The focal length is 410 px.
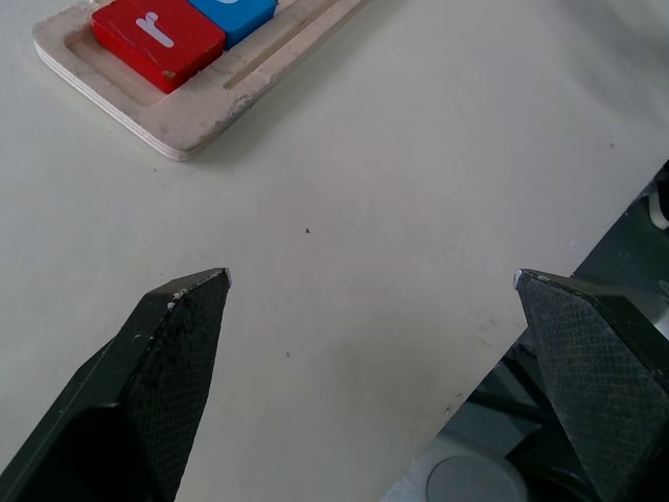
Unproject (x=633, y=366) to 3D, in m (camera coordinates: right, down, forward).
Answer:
(0.046, 0.017, 0.063)

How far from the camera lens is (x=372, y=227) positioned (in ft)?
0.522

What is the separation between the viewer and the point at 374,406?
13.5cm

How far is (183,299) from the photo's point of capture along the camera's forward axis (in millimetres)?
75

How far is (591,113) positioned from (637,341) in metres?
0.224

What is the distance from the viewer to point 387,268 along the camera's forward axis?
0.510ft

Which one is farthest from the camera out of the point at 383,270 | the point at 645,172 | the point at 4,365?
the point at 645,172

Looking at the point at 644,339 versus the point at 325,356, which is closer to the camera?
the point at 644,339

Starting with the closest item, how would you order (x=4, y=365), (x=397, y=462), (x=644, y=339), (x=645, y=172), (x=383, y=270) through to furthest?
(x=644, y=339) → (x=4, y=365) → (x=397, y=462) → (x=383, y=270) → (x=645, y=172)

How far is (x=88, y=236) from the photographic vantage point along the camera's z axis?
0.120m

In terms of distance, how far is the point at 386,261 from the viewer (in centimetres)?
15.6

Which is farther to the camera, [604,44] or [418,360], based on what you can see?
[604,44]

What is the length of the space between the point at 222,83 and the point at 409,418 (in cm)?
13.6

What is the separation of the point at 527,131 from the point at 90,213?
0.202 m

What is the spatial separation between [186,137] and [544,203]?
165mm

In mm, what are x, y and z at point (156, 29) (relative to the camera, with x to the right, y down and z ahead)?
(-63, -78, 143)

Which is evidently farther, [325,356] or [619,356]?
[325,356]

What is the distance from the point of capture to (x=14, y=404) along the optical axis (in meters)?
0.101

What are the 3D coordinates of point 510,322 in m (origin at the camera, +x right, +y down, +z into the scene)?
(0.072, 0.028, 0.168)

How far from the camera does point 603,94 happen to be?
25.1 cm

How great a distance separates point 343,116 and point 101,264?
0.106 meters

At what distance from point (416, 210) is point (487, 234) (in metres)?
0.036

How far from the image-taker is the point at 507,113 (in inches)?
8.34
